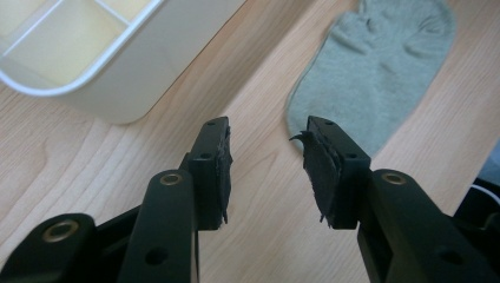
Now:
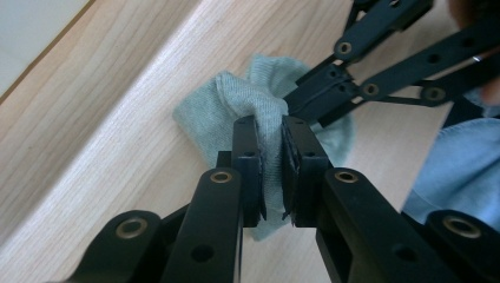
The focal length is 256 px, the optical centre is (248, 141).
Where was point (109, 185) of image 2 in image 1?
[267, 102]
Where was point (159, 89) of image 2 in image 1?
[301, 41]
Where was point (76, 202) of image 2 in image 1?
[247, 110]
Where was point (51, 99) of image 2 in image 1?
[233, 45]
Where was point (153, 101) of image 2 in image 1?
[297, 50]
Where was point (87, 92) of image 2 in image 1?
[255, 42]
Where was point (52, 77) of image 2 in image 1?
[234, 32]
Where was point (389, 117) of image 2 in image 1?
[482, 69]
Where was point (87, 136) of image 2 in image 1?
[254, 69]
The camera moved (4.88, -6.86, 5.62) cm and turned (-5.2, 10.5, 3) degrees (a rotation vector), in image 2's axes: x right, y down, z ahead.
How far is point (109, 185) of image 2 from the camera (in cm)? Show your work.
Match in image 1: (267, 102)
Lens distortion: small
Corrected for the turn = (267, 102) rotated by (5.2, -10.5, -3) degrees = (217, 78)
Disparity in x = 217 − 109 = 108 px
Pixels from centre = 217 − 248 = -31 px
Depth = (focal length × move right − pixels from centre × move ahead) / disparity = (256 × 4.88 − (-31) × 5.62) / 108 = (1249.28 − (-174.22)) / 108 = 1423.5 / 108 = 13.2 cm
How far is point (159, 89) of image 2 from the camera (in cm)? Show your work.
Match in image 1: (301, 41)
Lens distortion: small
Corrected for the turn = (301, 41) rotated by (5.2, -10.5, -3) degrees = (249, 14)
Disparity in x = 249 − 159 = 90 px
Pixels from centre = 249 − 248 = 1 px
Depth = (focal length × move right − pixels from centre × move ahead) / disparity = (256 × 4.88 − 1 × 5.62) / 90 = (1249.28 − 5.62) / 90 = 1243.66 / 90 = 13.8 cm
